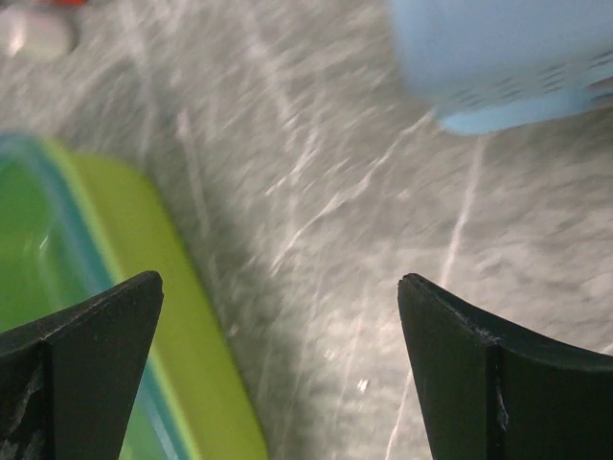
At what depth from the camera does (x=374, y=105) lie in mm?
238

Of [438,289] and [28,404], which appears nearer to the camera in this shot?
[28,404]

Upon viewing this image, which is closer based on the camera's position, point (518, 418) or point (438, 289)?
point (518, 418)

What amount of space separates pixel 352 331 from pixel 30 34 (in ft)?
1.133

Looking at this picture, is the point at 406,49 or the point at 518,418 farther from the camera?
the point at 406,49

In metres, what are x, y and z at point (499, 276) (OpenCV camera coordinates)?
(0.102, 0.025, 0.222)

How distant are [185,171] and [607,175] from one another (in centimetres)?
26.9

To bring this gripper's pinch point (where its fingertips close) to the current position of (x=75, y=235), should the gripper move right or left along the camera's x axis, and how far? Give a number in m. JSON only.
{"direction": "left", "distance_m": 0.137}

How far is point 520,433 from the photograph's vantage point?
7.0 centimetres

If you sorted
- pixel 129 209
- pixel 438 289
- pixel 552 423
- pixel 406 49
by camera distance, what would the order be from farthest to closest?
pixel 129 209
pixel 406 49
pixel 438 289
pixel 552 423

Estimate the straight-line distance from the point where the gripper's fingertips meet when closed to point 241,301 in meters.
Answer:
0.181

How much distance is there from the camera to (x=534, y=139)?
20.2 cm

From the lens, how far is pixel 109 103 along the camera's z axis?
355mm

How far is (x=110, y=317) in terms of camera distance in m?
0.110

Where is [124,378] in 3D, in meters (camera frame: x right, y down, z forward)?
(-0.053, 0.043, 0.118)

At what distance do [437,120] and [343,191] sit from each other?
0.069m

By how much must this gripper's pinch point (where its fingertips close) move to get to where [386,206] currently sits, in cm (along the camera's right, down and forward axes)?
(5.7, -3.2, 9.8)

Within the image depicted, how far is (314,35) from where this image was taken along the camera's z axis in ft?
0.814

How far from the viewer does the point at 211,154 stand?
1.009 feet

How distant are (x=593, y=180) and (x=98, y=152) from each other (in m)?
0.377

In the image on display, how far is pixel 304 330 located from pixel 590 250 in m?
0.178

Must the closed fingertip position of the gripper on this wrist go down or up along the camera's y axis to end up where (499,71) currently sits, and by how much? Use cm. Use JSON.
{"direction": "up", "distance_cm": 6.9}

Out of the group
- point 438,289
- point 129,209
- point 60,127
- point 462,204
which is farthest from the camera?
point 60,127

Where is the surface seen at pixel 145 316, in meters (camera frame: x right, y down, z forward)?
(-0.053, 0.028, 0.135)

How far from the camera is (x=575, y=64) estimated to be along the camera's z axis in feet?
0.436

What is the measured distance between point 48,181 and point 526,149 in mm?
280

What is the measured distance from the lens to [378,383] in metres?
0.273
